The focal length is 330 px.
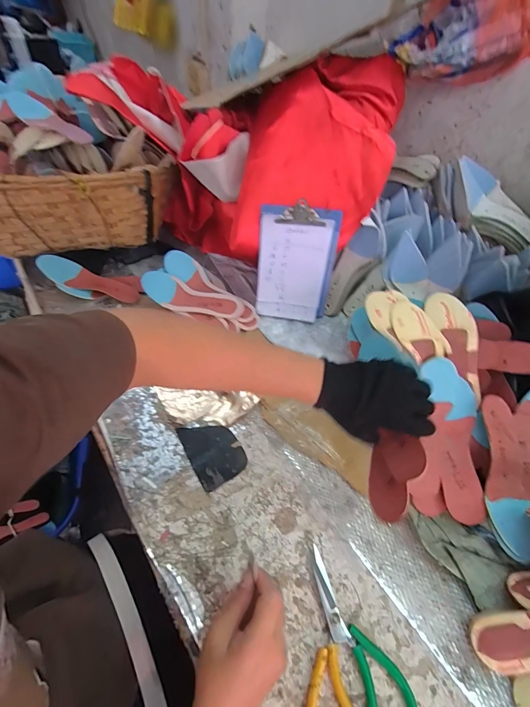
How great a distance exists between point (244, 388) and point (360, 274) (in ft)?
1.47

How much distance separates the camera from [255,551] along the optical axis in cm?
42.1

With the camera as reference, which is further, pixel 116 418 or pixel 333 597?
pixel 116 418

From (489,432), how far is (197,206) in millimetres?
723

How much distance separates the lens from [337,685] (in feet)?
1.12

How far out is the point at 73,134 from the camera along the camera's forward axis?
0.73 meters

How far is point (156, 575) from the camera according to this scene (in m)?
0.40

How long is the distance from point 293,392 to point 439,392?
268 millimetres

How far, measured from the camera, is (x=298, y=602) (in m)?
0.39

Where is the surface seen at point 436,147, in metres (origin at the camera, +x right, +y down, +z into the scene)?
(0.401, -0.481, 0.768)

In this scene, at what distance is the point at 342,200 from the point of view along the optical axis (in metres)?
0.63

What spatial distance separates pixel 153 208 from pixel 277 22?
34.04 inches

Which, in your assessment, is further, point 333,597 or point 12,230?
point 12,230

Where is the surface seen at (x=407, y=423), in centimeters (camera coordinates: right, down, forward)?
(15.6, 7.6, 36.0)

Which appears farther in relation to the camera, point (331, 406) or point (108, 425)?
point (108, 425)

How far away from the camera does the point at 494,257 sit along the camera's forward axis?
571 millimetres

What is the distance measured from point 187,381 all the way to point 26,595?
0.31m

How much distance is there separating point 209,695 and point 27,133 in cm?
100.1

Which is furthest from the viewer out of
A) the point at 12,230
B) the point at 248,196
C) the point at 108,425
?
the point at 12,230

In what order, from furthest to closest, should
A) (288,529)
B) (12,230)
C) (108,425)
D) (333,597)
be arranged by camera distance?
(12,230)
(108,425)
(288,529)
(333,597)

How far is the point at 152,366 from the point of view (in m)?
0.35

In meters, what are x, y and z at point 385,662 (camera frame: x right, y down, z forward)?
(0.131, 0.337, 0.357)

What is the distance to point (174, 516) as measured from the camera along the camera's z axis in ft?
1.44
